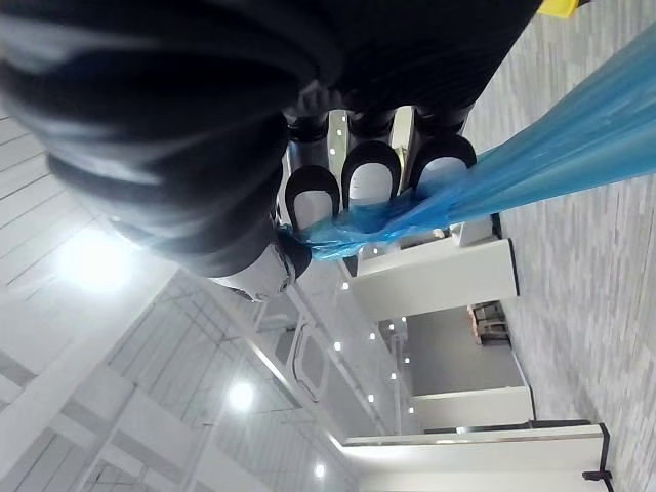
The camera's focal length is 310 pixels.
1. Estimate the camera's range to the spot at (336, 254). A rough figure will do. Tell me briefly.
The camera is 126 millimetres from the spot at (336, 254).
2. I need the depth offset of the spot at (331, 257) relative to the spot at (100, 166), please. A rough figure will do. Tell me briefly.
Just about 77 millimetres.
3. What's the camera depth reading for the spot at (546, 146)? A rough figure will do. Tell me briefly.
Depth: 84 millimetres.
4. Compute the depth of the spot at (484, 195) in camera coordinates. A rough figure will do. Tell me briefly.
The spot at (484, 195) sits about 96 millimetres away.
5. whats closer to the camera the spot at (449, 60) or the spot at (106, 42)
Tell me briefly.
That's the spot at (106, 42).
